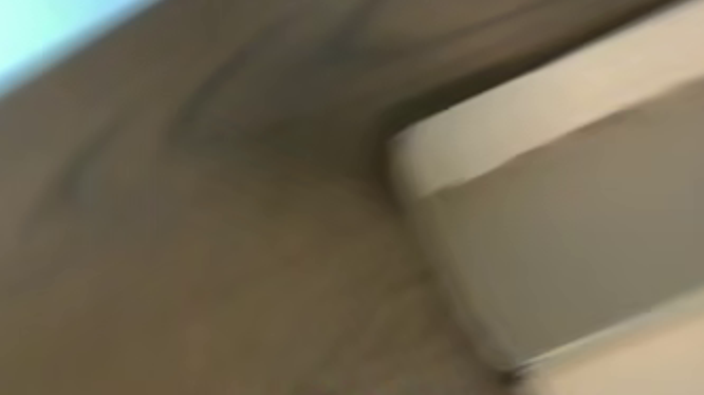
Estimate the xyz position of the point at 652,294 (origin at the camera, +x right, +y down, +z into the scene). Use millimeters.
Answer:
(148, 48, 344)

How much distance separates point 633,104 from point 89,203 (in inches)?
12.58

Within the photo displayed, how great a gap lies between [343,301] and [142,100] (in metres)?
0.185

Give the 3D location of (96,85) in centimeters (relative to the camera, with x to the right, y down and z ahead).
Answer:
(-16.7, -7.3, 44.2)

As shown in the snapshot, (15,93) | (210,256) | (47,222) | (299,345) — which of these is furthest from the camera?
(15,93)

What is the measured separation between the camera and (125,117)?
0.431 m

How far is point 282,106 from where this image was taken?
414 millimetres

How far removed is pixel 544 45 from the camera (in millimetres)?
396

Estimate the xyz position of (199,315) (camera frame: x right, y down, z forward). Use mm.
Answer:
(-86, 67, 382)

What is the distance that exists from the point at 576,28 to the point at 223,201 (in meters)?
0.224

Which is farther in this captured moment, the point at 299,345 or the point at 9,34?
the point at 9,34

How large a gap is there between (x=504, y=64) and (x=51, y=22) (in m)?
0.292

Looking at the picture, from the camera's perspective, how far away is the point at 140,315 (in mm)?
388

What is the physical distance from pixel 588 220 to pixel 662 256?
3.9 cm

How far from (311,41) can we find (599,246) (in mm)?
205

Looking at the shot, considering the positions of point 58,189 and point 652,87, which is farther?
point 58,189

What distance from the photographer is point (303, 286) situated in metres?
0.377

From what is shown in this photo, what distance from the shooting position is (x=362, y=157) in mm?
394

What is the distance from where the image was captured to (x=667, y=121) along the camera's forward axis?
371 millimetres

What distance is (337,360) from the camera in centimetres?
36.2

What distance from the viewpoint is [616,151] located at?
1.218 feet

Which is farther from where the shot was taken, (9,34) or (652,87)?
(9,34)

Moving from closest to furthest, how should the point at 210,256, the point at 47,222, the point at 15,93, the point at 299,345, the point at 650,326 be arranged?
1. the point at 650,326
2. the point at 299,345
3. the point at 210,256
4. the point at 47,222
5. the point at 15,93
